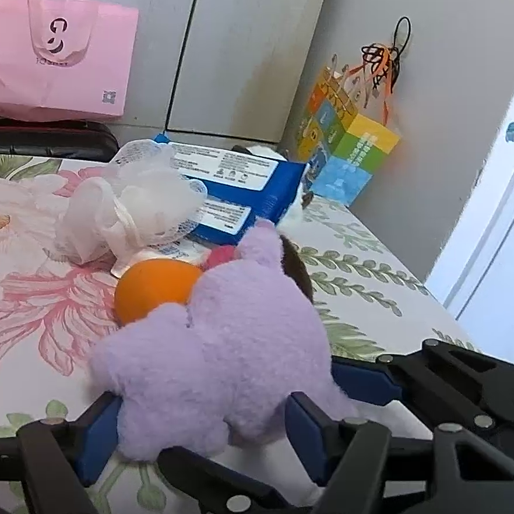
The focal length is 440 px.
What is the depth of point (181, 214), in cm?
24.6
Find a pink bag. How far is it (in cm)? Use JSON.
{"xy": [52, 59], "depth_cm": 72.9}
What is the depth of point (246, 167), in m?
0.284
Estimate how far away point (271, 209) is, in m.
0.263
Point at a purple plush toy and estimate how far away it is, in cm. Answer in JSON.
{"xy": [207, 366], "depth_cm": 15.8}
